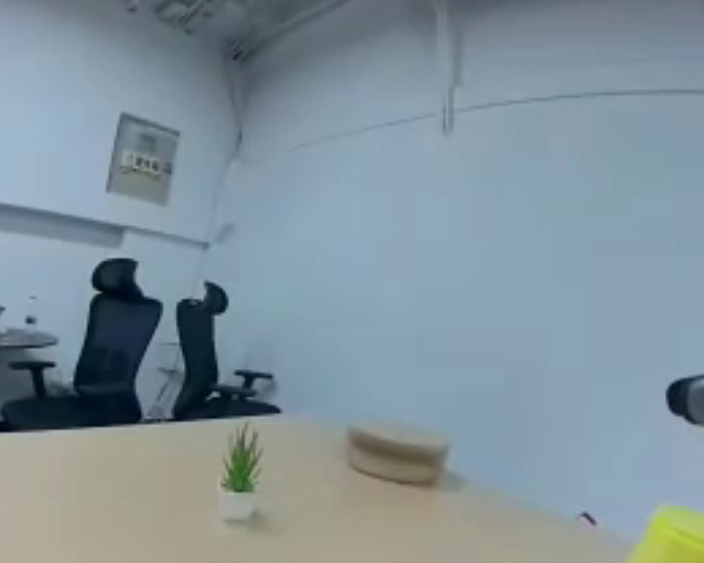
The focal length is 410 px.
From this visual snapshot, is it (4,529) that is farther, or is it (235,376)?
(235,376)

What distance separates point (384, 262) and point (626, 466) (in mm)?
1397

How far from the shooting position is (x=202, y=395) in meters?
2.02

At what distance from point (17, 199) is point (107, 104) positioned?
85.8cm

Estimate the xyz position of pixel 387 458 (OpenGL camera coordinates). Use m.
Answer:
(0.075, -0.336, -0.742)

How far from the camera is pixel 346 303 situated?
2.23m

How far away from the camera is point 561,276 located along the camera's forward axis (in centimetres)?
158.9

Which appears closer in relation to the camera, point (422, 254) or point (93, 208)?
point (422, 254)

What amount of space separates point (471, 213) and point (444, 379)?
751 mm

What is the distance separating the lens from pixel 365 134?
2334 millimetres

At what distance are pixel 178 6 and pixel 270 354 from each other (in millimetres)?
2496

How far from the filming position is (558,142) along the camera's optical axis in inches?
66.14

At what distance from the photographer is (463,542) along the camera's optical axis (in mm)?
530

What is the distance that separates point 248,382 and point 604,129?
221.9 cm

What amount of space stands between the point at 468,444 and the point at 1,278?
273.5 cm

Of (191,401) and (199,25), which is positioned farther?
(199,25)

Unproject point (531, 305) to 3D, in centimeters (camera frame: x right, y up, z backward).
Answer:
(72.7, -8.0, -164.1)

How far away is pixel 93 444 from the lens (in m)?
0.61

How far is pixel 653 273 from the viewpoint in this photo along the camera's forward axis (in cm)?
138.0

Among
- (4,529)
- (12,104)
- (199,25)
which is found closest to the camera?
(4,529)

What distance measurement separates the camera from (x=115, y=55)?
240.3 cm

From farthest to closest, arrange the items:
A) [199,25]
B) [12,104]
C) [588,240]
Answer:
[199,25] > [12,104] > [588,240]

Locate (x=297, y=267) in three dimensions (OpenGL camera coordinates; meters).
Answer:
(-0.325, 0.088, -2.493)
